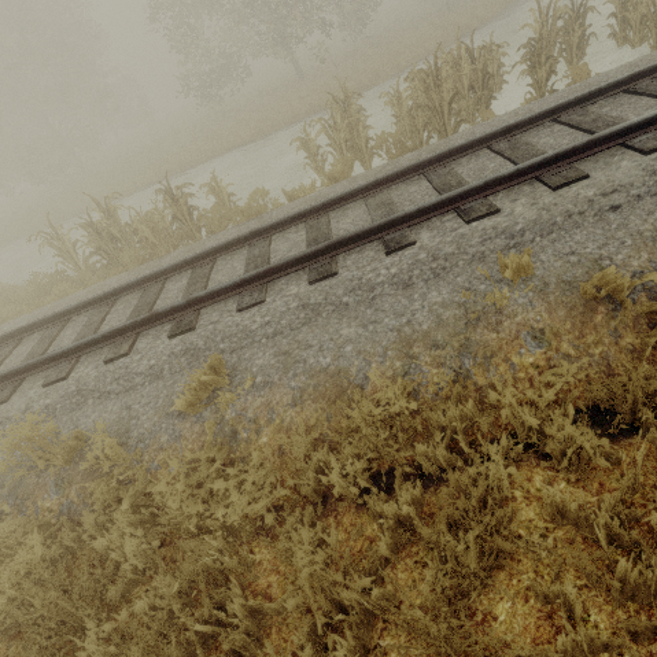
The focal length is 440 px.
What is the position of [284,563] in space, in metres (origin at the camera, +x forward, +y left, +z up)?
(3.59, 0.35, -1.84)

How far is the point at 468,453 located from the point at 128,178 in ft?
79.0

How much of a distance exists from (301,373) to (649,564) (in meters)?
2.92

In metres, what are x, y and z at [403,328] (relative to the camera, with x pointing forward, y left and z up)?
(4.33, -0.74, 0.01)

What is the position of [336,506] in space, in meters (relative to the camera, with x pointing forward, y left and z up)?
(3.80, -0.07, -1.48)

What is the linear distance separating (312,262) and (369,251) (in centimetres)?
76

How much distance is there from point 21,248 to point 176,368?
67.0ft

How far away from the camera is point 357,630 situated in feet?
9.40

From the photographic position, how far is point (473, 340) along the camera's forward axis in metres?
4.00

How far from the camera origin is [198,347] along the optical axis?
5.36 metres

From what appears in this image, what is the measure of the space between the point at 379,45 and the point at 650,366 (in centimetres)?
2481

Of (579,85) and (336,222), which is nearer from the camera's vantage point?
(336,222)

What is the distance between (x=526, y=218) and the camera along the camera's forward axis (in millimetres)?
4730

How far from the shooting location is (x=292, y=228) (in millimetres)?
7033

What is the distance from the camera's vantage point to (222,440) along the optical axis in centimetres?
436

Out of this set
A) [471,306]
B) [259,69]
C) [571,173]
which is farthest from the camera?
[259,69]

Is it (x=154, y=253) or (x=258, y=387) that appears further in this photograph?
(x=154, y=253)

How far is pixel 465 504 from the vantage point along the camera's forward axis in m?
2.86

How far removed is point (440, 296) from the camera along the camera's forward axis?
14.6 feet

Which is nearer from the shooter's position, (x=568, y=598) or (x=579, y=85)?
(x=568, y=598)

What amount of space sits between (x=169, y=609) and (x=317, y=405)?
195 centimetres

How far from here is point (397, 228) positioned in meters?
5.46

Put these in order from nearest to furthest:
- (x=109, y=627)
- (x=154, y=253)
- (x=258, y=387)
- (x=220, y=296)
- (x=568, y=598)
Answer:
(x=568, y=598), (x=109, y=627), (x=258, y=387), (x=220, y=296), (x=154, y=253)
